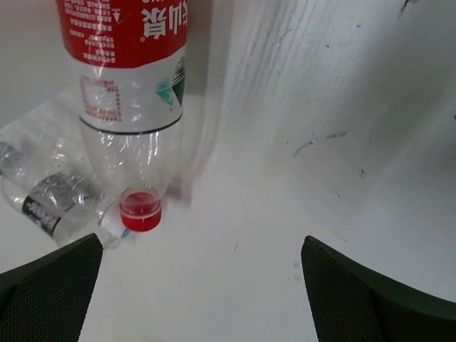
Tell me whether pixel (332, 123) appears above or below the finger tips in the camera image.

above

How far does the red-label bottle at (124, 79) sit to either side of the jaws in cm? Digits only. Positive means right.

-3.8

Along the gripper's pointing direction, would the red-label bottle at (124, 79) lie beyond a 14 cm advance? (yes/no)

no

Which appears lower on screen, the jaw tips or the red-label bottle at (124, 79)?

the jaw tips

